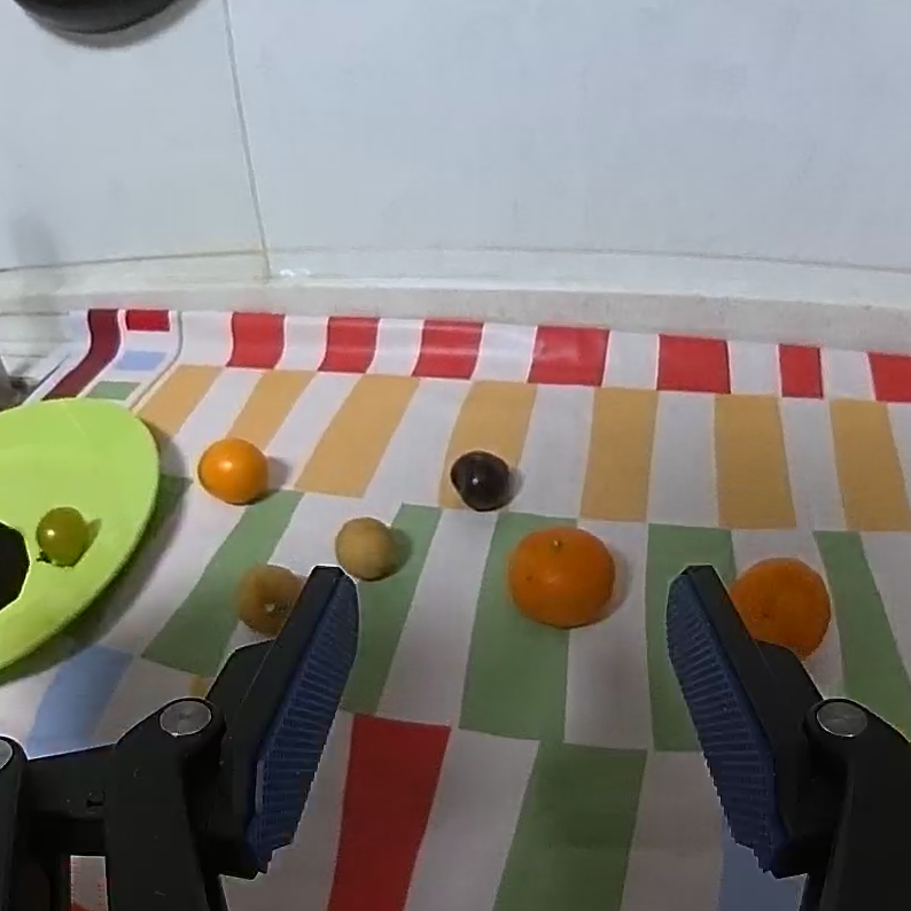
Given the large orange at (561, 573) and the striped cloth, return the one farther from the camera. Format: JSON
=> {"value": "large orange"}
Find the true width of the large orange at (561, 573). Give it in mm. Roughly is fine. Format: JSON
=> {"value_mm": 41}
